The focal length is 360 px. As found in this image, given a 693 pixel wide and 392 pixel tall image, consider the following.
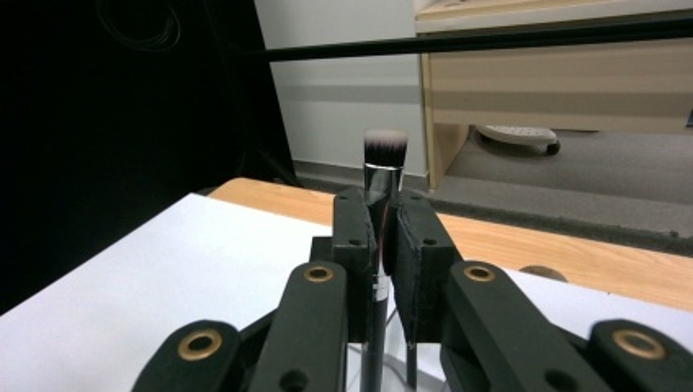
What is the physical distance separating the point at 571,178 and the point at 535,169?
0.152m

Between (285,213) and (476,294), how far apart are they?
499 mm

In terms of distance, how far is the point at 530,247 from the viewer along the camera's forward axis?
40.3 cm

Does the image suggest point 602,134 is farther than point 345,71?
Yes

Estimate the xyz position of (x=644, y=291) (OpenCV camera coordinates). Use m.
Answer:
(0.282, 0.089, 0.331)

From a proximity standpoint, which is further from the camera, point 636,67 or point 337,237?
point 636,67

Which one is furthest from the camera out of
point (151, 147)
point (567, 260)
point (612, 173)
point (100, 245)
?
point (612, 173)

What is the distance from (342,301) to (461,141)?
1925 millimetres

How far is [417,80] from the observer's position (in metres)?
1.364

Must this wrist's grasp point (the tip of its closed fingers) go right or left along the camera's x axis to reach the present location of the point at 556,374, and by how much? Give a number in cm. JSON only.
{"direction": "right", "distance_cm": 1.9}

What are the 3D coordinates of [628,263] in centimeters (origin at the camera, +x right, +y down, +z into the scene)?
(29.0, 6.9, 35.9)

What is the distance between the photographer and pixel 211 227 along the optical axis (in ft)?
1.701

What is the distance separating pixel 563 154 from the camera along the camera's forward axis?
1.661 metres

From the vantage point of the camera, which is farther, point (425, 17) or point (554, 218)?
point (554, 218)

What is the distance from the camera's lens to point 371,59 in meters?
1.408

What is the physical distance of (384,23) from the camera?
129.0 cm

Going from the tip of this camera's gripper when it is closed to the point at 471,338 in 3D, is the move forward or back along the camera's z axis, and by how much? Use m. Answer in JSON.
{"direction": "back", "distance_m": 0.052}

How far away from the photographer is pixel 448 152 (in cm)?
169.8

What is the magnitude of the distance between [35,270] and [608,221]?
6.247 feet

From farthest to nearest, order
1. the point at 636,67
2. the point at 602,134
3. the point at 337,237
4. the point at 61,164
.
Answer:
the point at 602,134
the point at 61,164
the point at 636,67
the point at 337,237

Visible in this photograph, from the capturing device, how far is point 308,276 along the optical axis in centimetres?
7.0

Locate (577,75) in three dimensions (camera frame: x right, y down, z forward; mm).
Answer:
(732, -380, 1106)

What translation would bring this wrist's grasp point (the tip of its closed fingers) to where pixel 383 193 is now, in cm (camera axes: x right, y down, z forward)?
(0.2, -0.9, -1.5)

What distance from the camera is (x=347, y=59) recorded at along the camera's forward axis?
1457 millimetres

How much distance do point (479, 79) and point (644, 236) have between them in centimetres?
75.7

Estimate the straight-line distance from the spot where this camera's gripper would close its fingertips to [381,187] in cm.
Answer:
1.9

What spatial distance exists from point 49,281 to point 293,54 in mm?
1089
